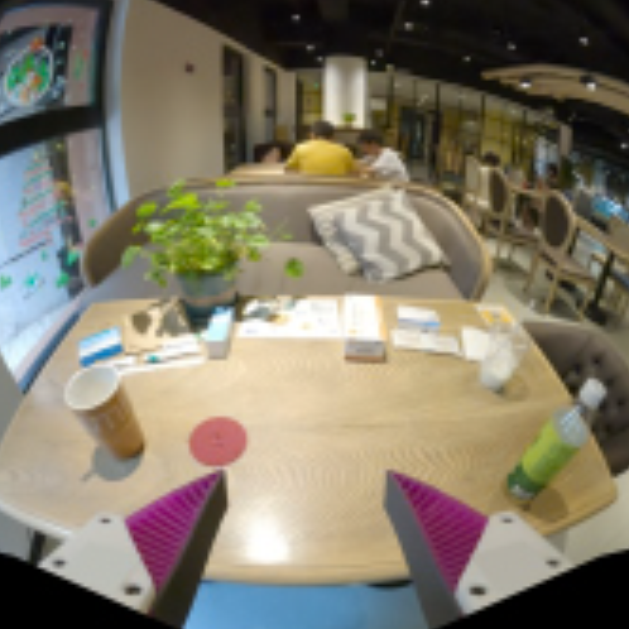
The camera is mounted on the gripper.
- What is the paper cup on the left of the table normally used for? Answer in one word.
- Drinking
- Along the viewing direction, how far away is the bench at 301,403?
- 54.4 cm
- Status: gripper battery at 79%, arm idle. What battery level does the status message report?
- 79%
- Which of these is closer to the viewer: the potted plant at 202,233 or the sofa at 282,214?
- the potted plant
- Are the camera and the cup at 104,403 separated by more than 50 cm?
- nope
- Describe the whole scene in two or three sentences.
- A light wooden table stands in front of a grey sofa with a zigzag-patterned cushion, in what looks like a café. On the table are a leafy plant, a cup, a bottle with a green label, a round red disc and some boxes and papers. People are seated in the background, with more tables and chairs to the right.
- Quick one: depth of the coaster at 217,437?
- 47.5 cm
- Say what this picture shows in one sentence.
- A two-fingered gripper reaches over a wooden café table holding a paper cup, a bottle, a plant and various small boxes and papers.
